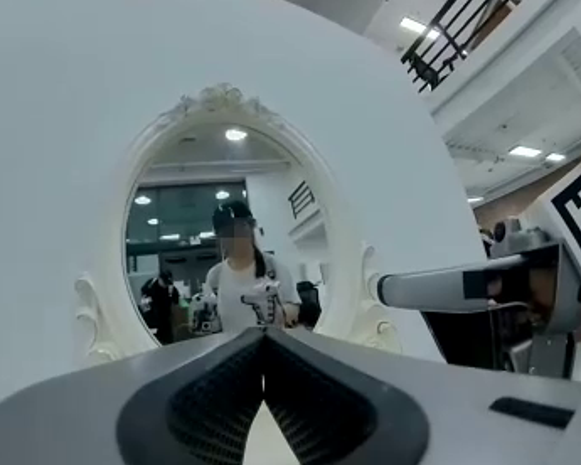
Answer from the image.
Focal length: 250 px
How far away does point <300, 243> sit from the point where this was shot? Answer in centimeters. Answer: 58.8 centimeters.
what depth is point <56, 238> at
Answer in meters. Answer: 0.377 meters.
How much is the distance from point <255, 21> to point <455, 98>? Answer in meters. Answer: 2.694 meters.
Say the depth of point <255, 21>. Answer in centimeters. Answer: 64.6 centimeters.
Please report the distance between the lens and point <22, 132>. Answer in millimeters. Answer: 362 millimeters.
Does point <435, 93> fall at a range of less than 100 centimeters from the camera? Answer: No.
